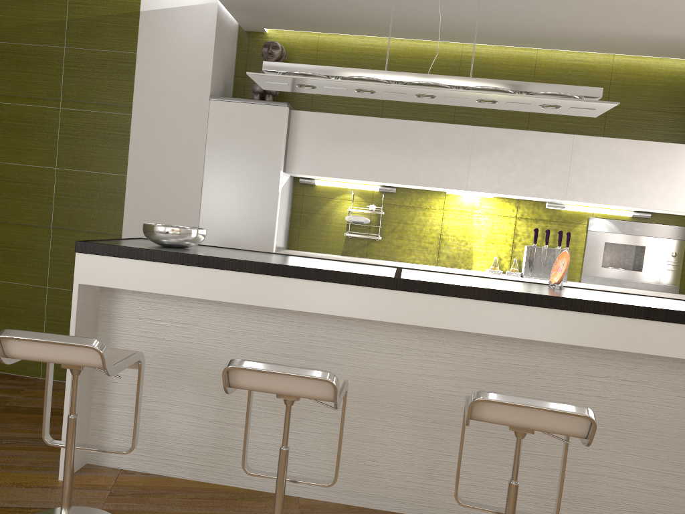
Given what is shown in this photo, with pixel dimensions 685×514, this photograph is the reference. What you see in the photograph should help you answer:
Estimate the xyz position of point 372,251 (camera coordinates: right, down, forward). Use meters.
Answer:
(0.23, -0.04, 4.39)

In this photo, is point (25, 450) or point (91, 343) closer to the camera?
point (91, 343)

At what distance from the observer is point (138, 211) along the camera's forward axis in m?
4.08

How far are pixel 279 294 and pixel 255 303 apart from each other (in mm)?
114

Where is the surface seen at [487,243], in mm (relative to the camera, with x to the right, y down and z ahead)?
(1052, -94, 4290)

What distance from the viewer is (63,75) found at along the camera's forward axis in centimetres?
409

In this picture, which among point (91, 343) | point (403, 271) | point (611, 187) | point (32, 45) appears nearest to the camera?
point (91, 343)

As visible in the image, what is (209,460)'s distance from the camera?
9.58ft

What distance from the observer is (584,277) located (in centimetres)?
421

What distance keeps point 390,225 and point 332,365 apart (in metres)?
1.76

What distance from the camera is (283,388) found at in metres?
2.04

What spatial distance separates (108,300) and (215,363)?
0.62 meters

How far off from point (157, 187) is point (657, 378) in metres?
3.19

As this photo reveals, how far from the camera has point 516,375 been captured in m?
2.73

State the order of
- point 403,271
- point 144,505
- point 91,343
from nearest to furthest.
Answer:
point 91,343, point 144,505, point 403,271

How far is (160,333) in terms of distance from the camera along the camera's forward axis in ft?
9.56

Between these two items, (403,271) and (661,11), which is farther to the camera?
(661,11)

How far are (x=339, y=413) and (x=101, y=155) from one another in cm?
253

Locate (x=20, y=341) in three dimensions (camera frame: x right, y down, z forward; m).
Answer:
(-1.14, 0.30, 2.10)

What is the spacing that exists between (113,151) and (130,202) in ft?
1.21

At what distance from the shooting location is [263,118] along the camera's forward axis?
3.96m

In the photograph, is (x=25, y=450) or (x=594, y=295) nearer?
(x=594, y=295)

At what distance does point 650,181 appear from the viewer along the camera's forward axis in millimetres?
3827
